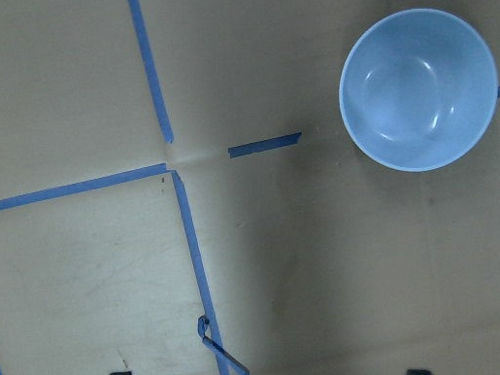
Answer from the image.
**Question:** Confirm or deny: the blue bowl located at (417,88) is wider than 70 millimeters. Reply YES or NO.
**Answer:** YES

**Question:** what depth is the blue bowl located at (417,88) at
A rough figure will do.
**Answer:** Maybe 17 inches.

